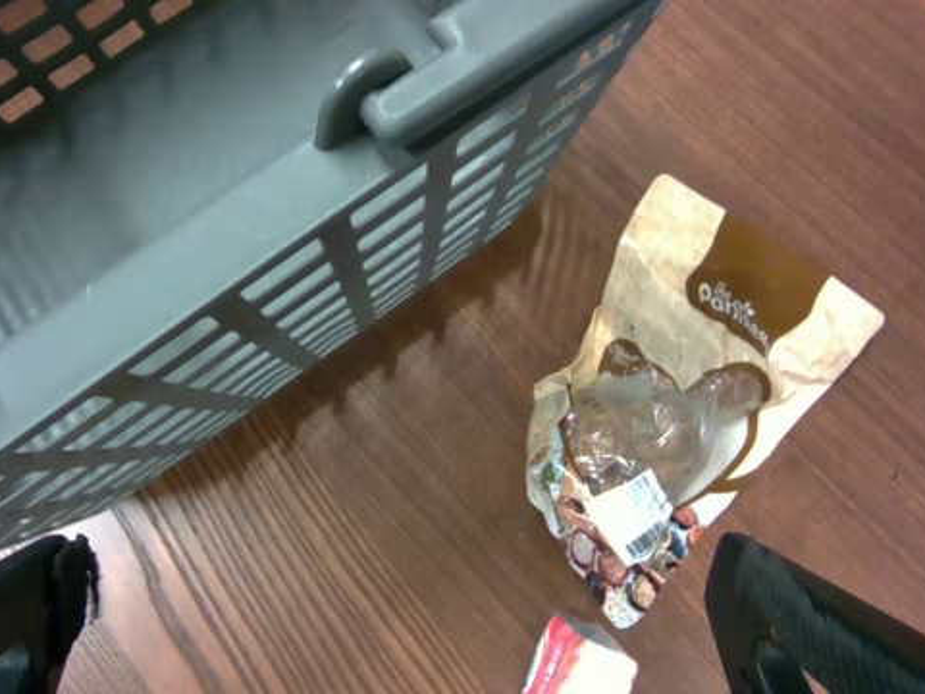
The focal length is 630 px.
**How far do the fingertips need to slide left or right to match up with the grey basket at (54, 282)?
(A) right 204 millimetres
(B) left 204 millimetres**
B

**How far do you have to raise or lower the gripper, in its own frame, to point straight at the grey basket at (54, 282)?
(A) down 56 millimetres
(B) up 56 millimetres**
A

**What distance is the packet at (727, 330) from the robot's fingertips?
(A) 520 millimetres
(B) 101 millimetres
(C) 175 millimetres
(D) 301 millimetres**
D

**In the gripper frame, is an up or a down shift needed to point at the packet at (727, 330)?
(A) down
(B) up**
A

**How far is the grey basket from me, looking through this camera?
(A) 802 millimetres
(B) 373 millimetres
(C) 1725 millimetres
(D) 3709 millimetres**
B

